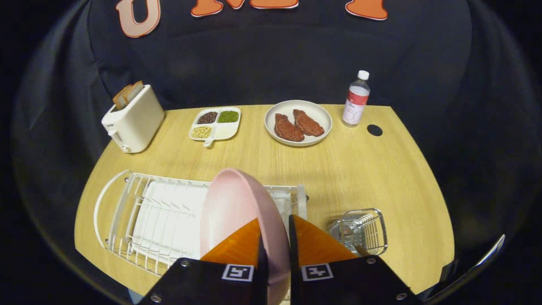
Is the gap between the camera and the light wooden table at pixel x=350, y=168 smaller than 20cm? nope
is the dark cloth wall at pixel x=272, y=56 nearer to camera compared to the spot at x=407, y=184 nope
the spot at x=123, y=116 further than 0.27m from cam yep
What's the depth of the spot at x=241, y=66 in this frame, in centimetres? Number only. 53.9
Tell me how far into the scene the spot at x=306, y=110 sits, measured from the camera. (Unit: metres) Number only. 0.535
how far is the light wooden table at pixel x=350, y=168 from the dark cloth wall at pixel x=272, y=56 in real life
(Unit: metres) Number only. 0.441
